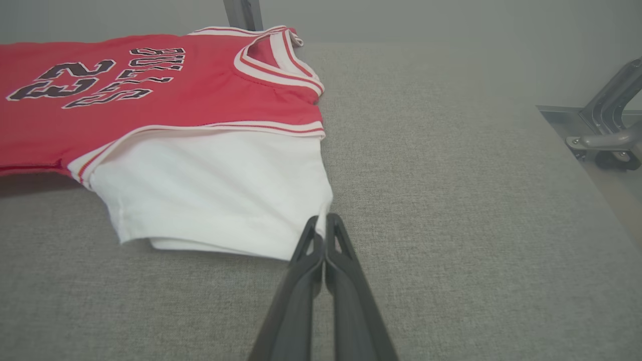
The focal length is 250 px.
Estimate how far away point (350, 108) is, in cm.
22.0
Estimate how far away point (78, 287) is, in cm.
12.6
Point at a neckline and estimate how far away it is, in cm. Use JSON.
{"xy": [281, 55], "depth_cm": 23.9}
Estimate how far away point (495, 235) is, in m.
0.157
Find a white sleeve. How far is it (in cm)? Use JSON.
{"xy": [226, 195], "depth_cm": 13.2}
